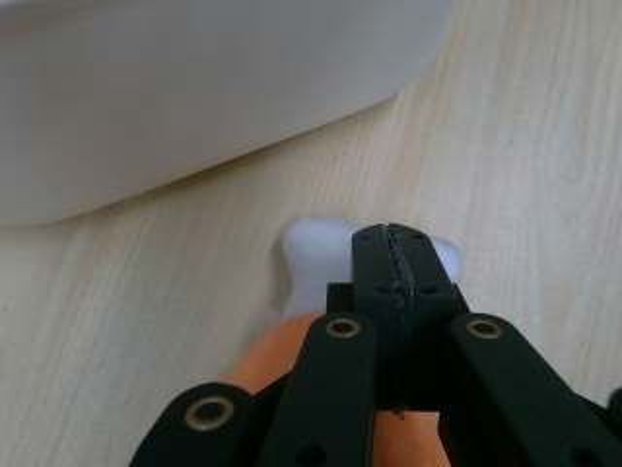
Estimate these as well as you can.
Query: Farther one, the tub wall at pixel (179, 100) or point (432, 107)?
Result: point (432, 107)
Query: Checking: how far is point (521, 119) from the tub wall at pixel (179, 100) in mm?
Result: 122
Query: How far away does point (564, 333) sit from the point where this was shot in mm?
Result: 133
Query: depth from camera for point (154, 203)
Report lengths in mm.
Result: 147
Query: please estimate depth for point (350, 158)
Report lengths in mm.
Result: 149
